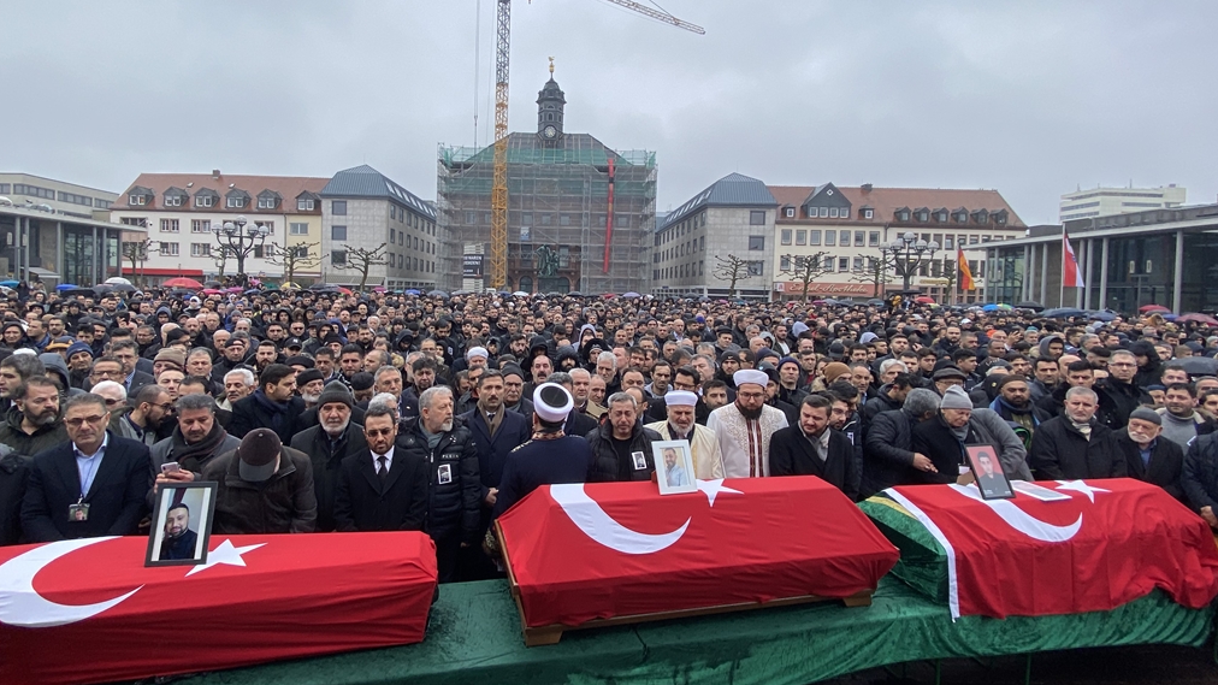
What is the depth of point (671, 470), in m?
3.926
